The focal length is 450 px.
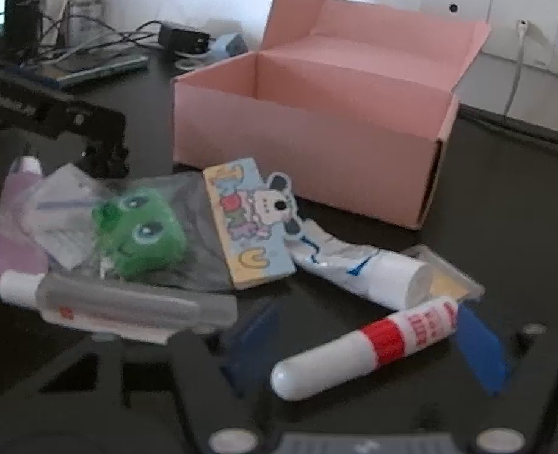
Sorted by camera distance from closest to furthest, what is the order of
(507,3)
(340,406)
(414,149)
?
(340,406)
(414,149)
(507,3)

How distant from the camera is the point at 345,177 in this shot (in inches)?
10.10

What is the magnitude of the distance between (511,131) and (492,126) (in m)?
0.02

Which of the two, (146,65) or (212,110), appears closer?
(212,110)

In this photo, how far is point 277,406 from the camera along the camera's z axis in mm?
156

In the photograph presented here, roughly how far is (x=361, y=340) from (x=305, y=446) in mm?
110

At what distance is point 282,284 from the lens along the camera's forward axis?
0.21m

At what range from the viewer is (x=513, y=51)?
1.465 feet

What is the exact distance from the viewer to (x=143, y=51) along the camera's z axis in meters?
0.59

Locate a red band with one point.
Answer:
(384, 340)

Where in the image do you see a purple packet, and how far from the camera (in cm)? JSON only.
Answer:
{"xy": [9, 242], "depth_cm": 20.8}

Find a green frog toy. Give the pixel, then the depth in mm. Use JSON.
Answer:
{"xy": [141, 231], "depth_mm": 208}

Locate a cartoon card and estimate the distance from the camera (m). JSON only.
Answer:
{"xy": [251, 225], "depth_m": 0.227}

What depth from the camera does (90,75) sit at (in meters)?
0.45

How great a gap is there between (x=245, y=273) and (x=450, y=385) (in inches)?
4.05

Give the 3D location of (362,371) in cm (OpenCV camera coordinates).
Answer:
(2.9, 5.4, 16.1)

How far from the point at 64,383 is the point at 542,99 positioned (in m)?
0.54

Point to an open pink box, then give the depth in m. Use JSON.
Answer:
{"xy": [312, 128], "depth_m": 0.249}

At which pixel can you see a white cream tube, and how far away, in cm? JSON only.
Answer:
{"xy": [361, 268], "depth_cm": 19.6}

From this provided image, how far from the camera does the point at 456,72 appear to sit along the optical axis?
36.6 cm

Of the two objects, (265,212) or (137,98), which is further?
(137,98)

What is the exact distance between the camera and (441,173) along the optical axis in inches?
12.80

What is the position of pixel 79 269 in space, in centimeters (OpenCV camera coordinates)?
(-9.7, 2.1, 20.3)
